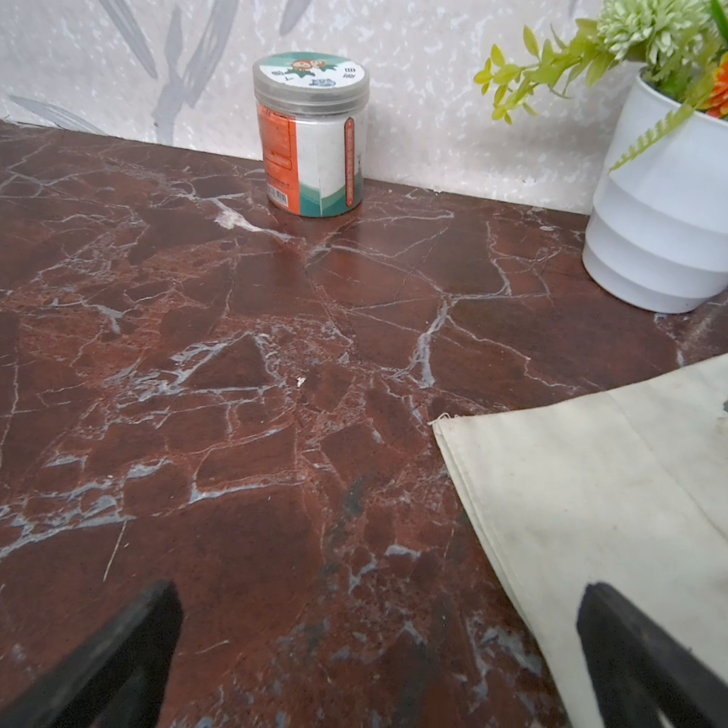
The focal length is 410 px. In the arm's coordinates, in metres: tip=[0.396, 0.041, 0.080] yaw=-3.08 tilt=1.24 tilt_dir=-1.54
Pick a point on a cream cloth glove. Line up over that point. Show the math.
Cream cloth glove: pixel (690, 504)
Going straight down, the gripper lands at: (353, 668)
Gap right in the picture ~ 0.155 m
Gap up in the picture ~ 0.058 m
Picture right, in the arm's axes = (cos(yaw), sin(yaw)) = (cos(-3.08), sin(-3.08)) = (-0.998, -0.062)
Picture up, in the arm's axes = (-sin(yaw), cos(yaw)) = (0.062, -0.998)
Move = gap right * picture right + gap up * picture up = 0.155 * (-0.998, -0.062) + 0.058 * (0.062, -0.998) = (-0.151, -0.067) m
Goal = tip + move = (0.396, 0.041) + (-0.151, -0.067) = (0.245, -0.026) m
Distance to move = sqrt((-0.151)**2 + (-0.067)**2) = 0.165 m
Lined up before the move (within 0.02 m)? 0.165 >= 0.02, so no
